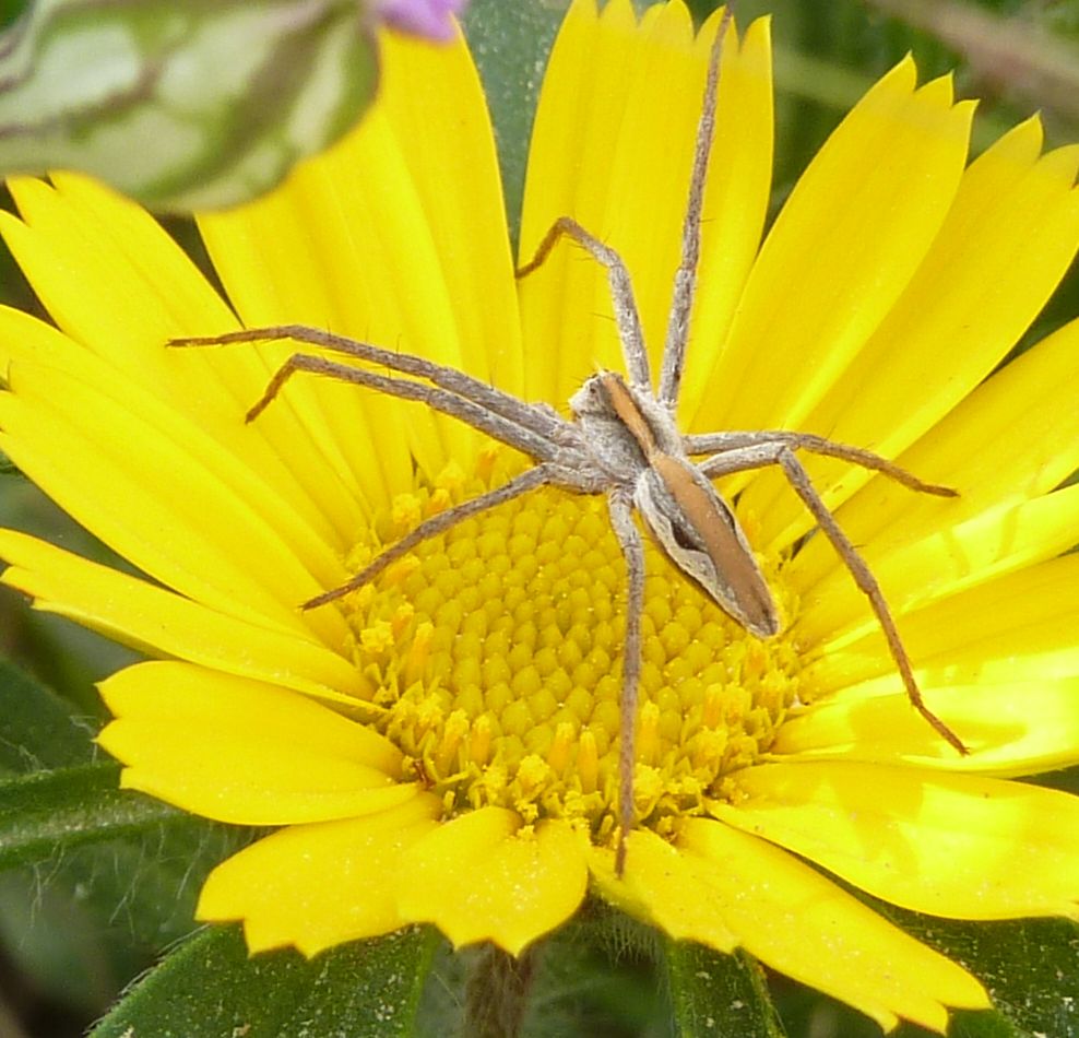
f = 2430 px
[request] What's the distance from my viewpoint to the flower center disc at x=556, y=660? (Unit: inches) Reply in plain English.
[reply] It's roughly 3.8 inches from the lens.
[request] Find the depth of the yellow petal at x=387, y=261. (Unit: inches) Reply in plain English.
[reply] Approximately 4.0 inches.
[request] Quick one: depth of the spider at x=621, y=453? (Unit: inches) Reply in plain English.
[reply] Roughly 4.0 inches.
